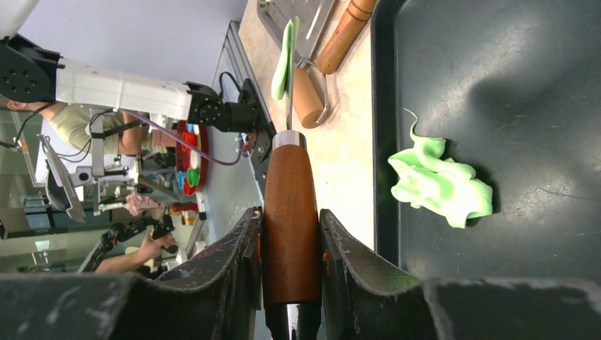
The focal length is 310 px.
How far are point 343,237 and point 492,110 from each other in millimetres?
225

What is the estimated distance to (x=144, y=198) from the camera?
3289 mm

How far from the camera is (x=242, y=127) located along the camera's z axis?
2.062 feet

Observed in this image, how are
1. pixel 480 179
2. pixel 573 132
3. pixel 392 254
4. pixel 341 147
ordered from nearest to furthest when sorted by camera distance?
pixel 573 132 < pixel 480 179 < pixel 392 254 < pixel 341 147

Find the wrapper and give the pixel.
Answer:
[282,56]

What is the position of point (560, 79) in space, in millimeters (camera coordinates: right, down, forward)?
(186, -66, 217)

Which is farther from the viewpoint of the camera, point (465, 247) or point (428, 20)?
point (428, 20)

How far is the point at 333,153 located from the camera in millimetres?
442

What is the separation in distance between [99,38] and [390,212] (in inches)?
30.53

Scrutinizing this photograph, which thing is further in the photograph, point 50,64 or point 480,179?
point 50,64

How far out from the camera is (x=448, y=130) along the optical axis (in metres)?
0.290

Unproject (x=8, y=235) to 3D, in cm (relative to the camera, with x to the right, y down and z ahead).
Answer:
(-461.4, 100.2, 479.1)

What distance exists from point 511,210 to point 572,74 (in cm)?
10.6

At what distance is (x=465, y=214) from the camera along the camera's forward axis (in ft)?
0.854

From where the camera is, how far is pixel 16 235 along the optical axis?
4.828m

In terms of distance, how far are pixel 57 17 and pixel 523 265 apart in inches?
35.78

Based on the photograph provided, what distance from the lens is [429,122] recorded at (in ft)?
1.008

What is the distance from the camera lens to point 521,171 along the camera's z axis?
0.238 meters
